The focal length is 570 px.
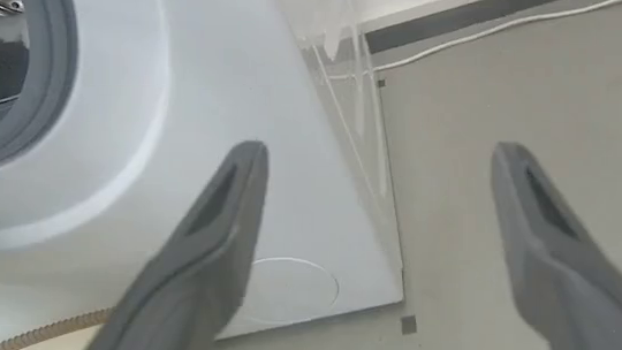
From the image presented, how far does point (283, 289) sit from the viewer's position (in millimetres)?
582

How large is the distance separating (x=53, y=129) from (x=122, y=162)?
59mm

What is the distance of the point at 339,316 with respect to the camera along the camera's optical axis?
2.140ft

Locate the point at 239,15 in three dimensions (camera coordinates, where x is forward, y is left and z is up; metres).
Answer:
(0.371, 0.048, 0.105)

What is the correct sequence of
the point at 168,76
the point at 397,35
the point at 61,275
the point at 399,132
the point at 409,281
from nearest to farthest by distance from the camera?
the point at 168,76 → the point at 61,275 → the point at 409,281 → the point at 399,132 → the point at 397,35

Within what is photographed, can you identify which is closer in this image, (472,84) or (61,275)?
(61,275)

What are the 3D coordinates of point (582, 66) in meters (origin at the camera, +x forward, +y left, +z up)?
(0.793, -0.400, 0.160)

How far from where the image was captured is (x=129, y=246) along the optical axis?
0.54 meters

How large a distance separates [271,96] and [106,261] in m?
0.25

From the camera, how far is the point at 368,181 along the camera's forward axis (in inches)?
20.55

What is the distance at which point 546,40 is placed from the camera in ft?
2.83

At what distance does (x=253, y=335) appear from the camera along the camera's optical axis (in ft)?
2.21

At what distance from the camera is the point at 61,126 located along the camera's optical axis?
1.534 feet

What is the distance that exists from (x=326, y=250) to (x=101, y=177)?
0.21 metres

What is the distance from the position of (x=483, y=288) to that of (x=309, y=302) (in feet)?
0.62

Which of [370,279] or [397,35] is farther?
[397,35]

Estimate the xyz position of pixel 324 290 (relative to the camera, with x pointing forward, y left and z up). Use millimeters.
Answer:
(583, -14, -116)

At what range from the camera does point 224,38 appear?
0.38m

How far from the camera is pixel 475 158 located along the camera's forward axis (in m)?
0.75

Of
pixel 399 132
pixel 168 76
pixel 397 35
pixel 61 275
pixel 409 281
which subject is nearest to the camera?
pixel 168 76

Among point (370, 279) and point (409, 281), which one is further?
point (409, 281)

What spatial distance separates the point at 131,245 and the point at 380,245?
0.23 meters

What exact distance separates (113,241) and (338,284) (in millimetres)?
215
